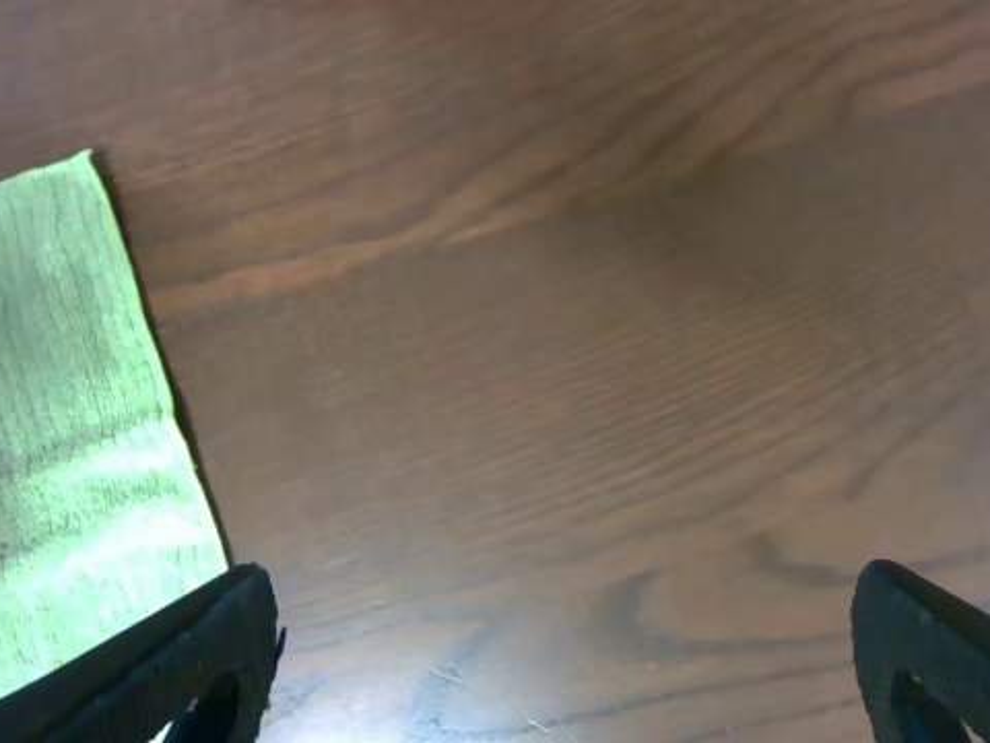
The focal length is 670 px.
Operator: Is 5.3 inches more than the distance from the fingertips to the cloth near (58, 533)?
Robot: no
